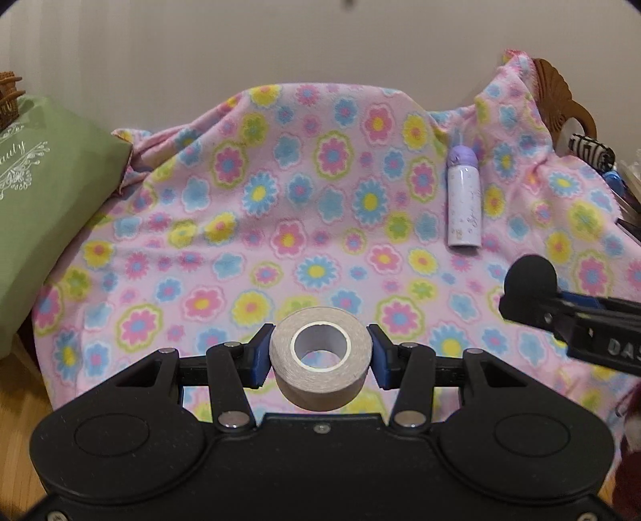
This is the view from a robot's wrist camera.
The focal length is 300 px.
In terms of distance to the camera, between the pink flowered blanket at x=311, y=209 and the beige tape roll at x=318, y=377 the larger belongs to the pink flowered blanket.
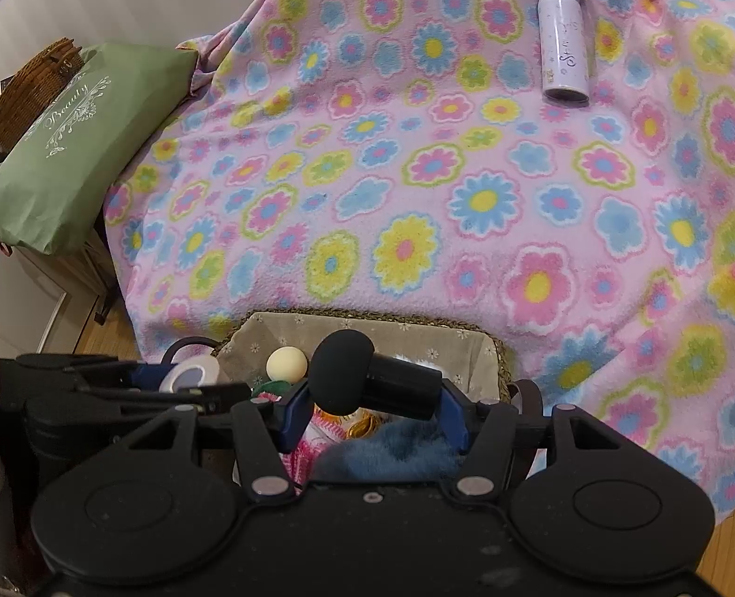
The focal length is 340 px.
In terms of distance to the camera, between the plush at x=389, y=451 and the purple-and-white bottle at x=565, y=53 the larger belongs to the purple-and-white bottle.
